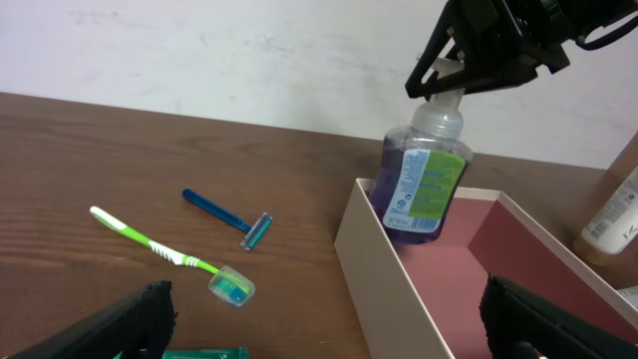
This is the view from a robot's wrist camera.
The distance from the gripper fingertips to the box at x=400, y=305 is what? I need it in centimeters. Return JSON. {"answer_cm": 16.2}
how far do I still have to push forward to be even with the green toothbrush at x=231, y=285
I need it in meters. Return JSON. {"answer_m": 0.147}
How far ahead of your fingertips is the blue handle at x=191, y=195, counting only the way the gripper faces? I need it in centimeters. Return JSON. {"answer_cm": 26.3}
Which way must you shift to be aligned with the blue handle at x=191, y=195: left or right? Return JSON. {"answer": "left"}
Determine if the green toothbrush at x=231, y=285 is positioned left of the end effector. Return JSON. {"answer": true}
